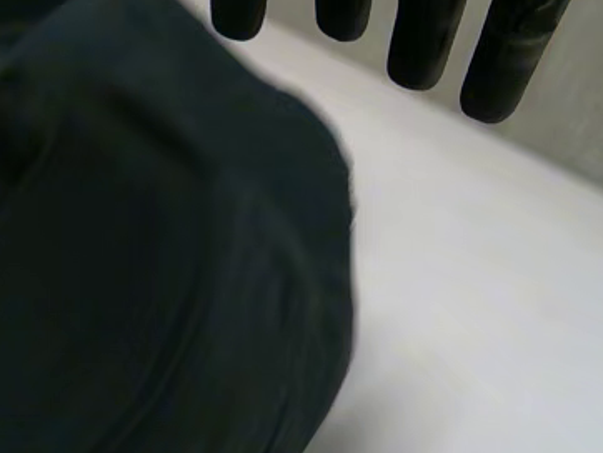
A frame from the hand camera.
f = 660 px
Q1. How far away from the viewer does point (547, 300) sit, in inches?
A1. 21 inches

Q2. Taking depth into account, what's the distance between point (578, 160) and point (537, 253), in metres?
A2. 0.17 metres

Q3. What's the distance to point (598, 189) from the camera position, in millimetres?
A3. 699 millimetres

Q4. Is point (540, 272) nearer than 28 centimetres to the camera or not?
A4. No

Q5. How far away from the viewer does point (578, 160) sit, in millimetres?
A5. 705 millimetres

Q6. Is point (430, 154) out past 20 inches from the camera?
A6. Yes

